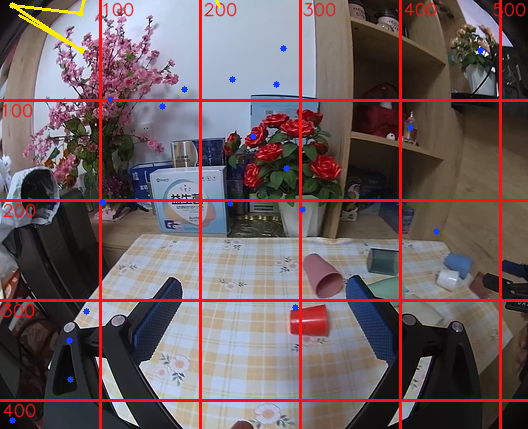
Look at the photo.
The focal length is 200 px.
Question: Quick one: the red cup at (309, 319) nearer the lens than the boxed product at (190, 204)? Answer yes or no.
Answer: yes

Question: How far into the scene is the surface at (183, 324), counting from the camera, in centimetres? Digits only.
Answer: 35.0

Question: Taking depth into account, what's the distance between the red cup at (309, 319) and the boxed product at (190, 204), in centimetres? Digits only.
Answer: 54.4

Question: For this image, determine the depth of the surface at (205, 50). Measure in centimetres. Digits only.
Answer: 66.0

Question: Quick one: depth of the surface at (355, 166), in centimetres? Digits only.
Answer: 83.1

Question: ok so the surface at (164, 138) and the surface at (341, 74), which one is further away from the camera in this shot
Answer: surface at (164, 138)

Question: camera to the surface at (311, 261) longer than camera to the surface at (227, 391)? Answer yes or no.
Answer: yes

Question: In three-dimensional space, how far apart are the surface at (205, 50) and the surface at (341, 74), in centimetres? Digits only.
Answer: 63.7

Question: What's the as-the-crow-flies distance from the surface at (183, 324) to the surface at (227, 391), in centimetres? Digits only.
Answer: 16.8

